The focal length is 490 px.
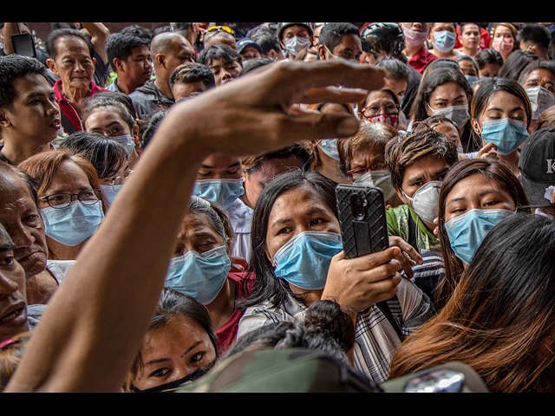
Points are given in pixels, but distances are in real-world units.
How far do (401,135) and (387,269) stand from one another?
1888mm

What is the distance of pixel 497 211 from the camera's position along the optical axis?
2.47 m

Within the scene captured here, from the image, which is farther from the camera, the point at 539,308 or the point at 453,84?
the point at 453,84

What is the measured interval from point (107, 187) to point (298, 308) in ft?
5.85

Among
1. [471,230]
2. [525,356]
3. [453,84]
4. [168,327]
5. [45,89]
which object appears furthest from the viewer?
[453,84]

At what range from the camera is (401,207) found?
332 centimetres

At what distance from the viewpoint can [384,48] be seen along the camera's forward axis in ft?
21.2

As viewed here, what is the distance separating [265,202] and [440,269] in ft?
3.52

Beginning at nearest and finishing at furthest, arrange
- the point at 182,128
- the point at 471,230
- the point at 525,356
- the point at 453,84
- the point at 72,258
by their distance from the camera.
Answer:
1. the point at 182,128
2. the point at 525,356
3. the point at 471,230
4. the point at 72,258
5. the point at 453,84

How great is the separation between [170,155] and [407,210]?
2.74m

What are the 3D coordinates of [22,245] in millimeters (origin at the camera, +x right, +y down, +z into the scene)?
(-1120, 166, 2158)

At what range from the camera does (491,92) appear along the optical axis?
4.07 metres

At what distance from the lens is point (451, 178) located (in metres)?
2.64

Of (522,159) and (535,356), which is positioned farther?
(522,159)

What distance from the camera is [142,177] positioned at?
2.40 feet

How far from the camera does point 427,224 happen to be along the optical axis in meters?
3.20

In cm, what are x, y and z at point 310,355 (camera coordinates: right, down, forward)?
(4, 19, 63)

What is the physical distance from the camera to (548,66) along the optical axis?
17.5ft

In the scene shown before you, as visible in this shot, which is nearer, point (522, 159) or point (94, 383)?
point (94, 383)

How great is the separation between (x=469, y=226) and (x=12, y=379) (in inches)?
87.0

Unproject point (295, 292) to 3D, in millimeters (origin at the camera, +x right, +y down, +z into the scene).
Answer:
(88, 417, 2420)

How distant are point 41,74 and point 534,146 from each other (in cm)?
349

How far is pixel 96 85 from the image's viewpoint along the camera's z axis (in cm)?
550
